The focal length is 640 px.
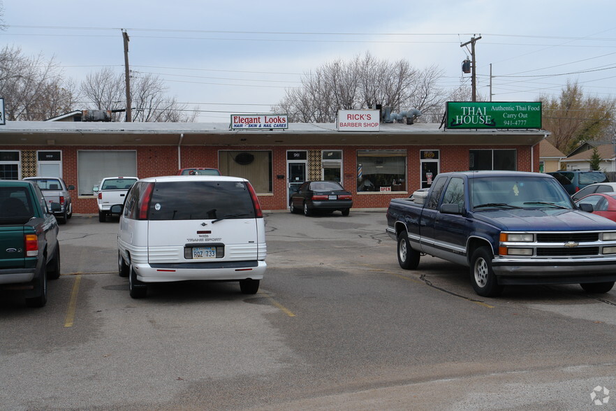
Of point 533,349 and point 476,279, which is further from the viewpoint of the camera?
point 476,279

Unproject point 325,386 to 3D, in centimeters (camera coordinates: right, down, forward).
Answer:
(15, 154, 543)

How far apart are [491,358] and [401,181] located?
2683 cm

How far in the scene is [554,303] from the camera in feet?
29.7

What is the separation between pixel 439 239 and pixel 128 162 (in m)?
22.2

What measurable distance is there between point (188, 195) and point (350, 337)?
10.7ft

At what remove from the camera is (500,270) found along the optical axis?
8891 mm

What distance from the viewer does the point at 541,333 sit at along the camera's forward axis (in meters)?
7.25

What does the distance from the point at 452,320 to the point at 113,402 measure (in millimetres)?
4458

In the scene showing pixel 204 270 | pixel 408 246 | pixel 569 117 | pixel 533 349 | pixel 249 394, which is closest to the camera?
pixel 249 394

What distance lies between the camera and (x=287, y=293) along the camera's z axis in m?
9.97

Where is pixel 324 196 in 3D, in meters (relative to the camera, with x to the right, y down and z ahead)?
(0.68, -0.39, 26.42)

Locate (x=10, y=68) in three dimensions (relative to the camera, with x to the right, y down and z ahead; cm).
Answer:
(-2001, -919, 4288)

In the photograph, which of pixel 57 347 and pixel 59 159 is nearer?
pixel 57 347

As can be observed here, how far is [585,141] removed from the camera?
66.4 metres

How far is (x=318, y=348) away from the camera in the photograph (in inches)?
262

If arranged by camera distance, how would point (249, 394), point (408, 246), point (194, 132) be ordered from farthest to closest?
point (194, 132), point (408, 246), point (249, 394)

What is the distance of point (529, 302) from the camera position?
912 cm

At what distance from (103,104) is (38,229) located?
53.8m

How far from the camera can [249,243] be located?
898 centimetres

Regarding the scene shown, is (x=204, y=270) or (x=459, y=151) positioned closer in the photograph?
(x=204, y=270)

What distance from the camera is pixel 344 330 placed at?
745 cm

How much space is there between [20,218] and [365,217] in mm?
19205
